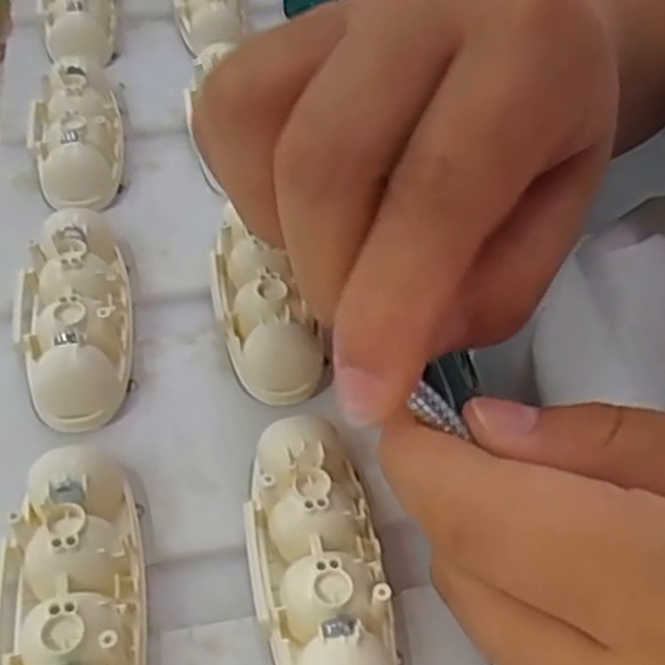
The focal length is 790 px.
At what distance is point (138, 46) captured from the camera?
283 mm

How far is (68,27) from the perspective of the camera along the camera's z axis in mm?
270

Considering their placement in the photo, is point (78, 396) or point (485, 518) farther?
point (78, 396)

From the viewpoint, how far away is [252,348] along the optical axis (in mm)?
181

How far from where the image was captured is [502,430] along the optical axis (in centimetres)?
13.9

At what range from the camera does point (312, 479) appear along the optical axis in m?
0.156

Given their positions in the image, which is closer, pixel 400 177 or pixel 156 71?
pixel 400 177

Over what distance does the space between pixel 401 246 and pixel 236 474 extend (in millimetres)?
69

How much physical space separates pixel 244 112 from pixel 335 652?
0.304 feet

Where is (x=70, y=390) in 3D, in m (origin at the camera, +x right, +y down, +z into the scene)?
(-0.057, 0.013, 0.172)

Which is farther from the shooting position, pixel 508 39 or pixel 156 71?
pixel 156 71

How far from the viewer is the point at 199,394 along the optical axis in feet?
0.606

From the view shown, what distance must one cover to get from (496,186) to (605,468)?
0.163 ft

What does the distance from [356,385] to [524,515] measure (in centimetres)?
3.5

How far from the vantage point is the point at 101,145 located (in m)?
0.228

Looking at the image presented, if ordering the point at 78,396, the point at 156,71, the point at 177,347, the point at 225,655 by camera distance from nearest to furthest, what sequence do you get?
the point at 225,655, the point at 78,396, the point at 177,347, the point at 156,71

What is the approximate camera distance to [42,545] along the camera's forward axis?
144mm

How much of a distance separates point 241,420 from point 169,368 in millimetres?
24

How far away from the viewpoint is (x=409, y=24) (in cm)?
13.6

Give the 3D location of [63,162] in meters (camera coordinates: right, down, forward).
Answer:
(-0.074, -0.046, 0.220)

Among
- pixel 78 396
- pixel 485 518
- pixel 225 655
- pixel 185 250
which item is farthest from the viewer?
pixel 185 250

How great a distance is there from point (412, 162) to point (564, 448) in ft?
0.178

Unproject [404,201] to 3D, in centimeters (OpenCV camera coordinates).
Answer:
(1.2, -2.1, 12.8)
